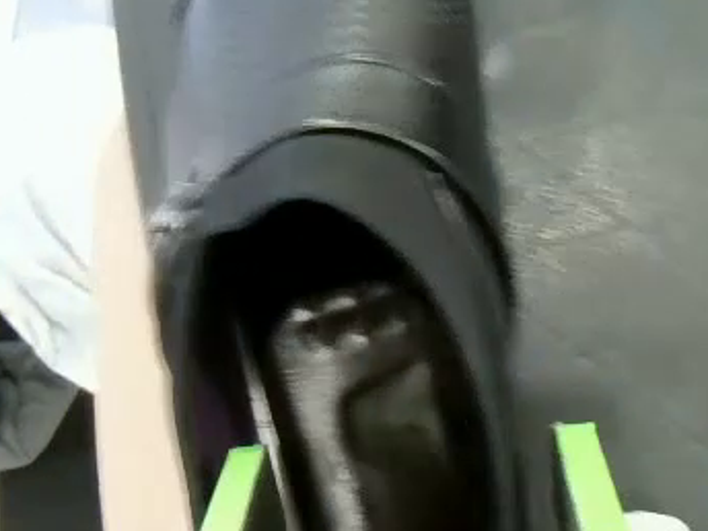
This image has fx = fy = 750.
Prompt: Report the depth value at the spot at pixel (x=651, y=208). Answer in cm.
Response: 20.6cm

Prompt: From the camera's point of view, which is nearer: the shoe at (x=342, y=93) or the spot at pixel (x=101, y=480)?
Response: the shoe at (x=342, y=93)

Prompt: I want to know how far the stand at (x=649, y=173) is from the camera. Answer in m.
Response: 0.206m

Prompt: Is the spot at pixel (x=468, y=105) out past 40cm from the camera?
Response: no

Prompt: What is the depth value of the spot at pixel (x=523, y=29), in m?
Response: 0.216m

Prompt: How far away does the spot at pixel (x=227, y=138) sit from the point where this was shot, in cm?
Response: 14.7cm

